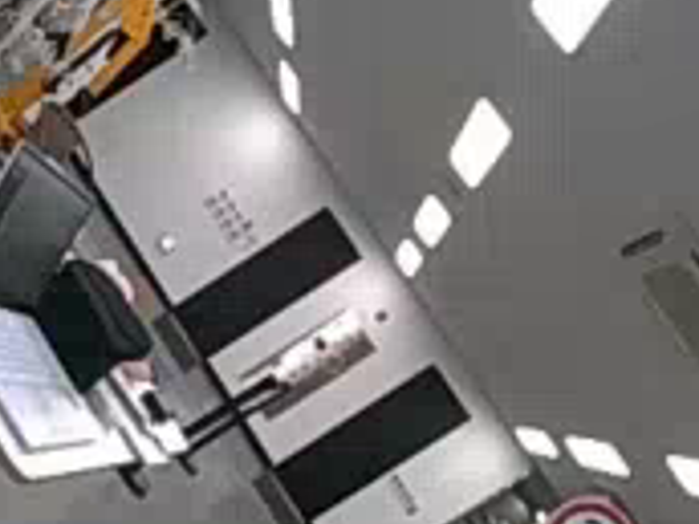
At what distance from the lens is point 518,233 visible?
582.6 centimetres

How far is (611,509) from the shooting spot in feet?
15.44

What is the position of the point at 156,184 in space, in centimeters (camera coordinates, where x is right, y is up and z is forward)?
(-197.6, 78.7, 883.4)

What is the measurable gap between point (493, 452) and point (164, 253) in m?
4.25

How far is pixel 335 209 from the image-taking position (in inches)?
365.33

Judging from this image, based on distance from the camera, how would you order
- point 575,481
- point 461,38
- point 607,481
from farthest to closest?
point 575,481, point 607,481, point 461,38

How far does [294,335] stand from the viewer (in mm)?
9315

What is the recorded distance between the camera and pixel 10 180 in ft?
3.78

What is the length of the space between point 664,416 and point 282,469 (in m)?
4.95

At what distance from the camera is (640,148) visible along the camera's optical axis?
3930 millimetres

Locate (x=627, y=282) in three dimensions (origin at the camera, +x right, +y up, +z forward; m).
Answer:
(1.416, -0.110, 4.839)

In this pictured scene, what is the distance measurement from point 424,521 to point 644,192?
661.3 centimetres

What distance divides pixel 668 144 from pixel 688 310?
943 millimetres

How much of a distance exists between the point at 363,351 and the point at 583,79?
19.458 ft

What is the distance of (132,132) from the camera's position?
8763 millimetres

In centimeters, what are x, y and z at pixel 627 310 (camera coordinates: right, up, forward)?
(148.0, -27.0, 505.3)

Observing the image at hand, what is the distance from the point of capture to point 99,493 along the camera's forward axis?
4026mm

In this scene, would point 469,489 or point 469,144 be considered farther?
point 469,489

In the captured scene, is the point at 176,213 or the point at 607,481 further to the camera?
the point at 176,213

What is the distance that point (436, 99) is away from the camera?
5665mm

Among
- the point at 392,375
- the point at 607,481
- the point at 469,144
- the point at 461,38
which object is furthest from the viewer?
the point at 392,375

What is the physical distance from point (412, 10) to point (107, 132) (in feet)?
14.81

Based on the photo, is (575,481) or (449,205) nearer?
(449,205)
